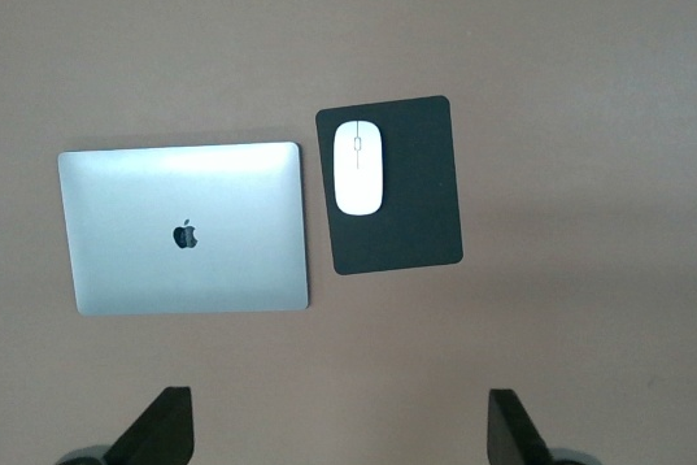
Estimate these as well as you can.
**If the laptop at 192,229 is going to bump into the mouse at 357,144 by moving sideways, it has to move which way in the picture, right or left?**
right

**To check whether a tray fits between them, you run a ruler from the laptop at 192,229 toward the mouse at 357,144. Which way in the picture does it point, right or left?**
right

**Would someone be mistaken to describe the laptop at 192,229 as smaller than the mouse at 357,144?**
yes

